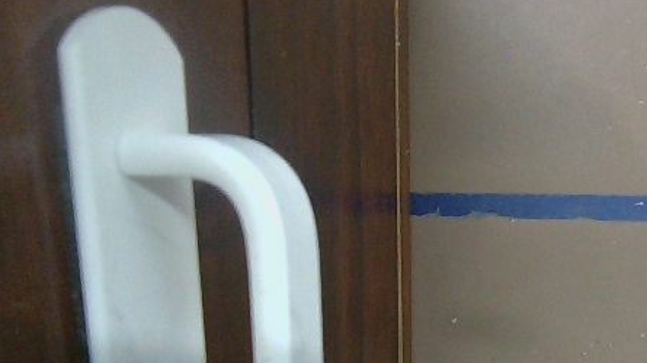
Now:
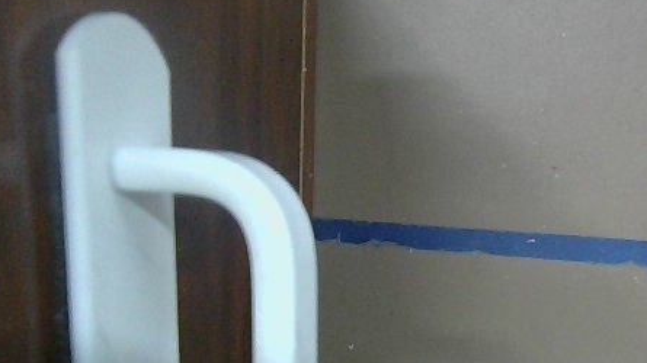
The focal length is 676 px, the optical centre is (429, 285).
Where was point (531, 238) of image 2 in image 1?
[639, 201]
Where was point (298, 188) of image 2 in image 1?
[398, 163]
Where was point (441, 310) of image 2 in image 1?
[546, 279]
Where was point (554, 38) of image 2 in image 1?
out of view
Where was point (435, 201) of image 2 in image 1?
[536, 168]
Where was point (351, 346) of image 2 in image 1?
[454, 320]
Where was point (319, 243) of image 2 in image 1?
[418, 218]
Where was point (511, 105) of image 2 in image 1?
[613, 64]
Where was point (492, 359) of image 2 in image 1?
[600, 327]
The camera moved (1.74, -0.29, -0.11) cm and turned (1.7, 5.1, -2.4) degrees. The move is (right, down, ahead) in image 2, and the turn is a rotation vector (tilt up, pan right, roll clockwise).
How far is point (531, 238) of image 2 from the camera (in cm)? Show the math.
Match in image 1: (639, 201)
Lens distortion: small
With the camera's turn undone = (639, 201) rotated by (-1.7, -5.1, 2.4) degrees = (577, 230)
Disparity in x = 577 - 531 = 46 px
Pixels from centre = 577 - 429 = 148 px
Depth = (focal length * move right - pixels from centre * move ahead) / disparity = (676 * 1.74 - 148 * (-0.11)) / 46 = (1176.24 - (-16.28)) / 46 = 1192.52 / 46 = 25.9 cm
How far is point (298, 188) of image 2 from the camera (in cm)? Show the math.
Match in image 1: (398, 163)
Lens distortion: small
With the camera's turn undone = (398, 163) rotated by (-1.7, -5.1, 2.4) degrees = (342, 180)
Disparity in x = 342 - 298 = 44 px
Pixels from centre = 342 - 429 = -87 px
Depth = (focal length * move right - pixels from centre * move ahead) / disparity = (676 * 1.74 - (-87) * (-0.11)) / 44 = (1176.24 - 9.57) / 44 = 1166.67 / 44 = 26.5 cm
